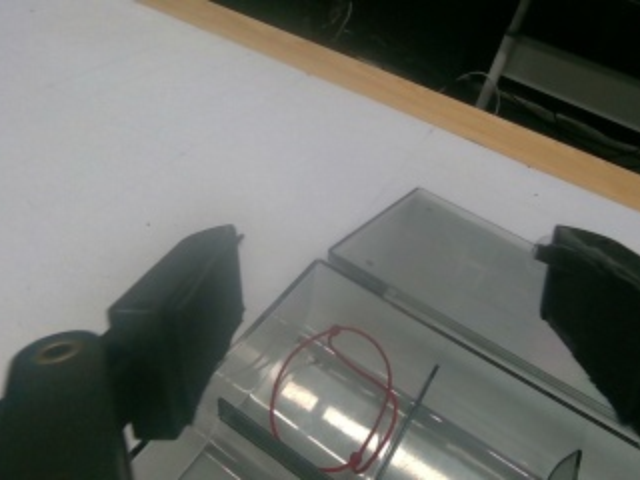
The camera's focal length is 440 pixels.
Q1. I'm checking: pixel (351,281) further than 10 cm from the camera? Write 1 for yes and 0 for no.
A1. 1

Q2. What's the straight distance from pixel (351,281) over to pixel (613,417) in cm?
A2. Looks like 10.7 cm.

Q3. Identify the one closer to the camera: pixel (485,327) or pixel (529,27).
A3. Pixel (485,327), it seems.

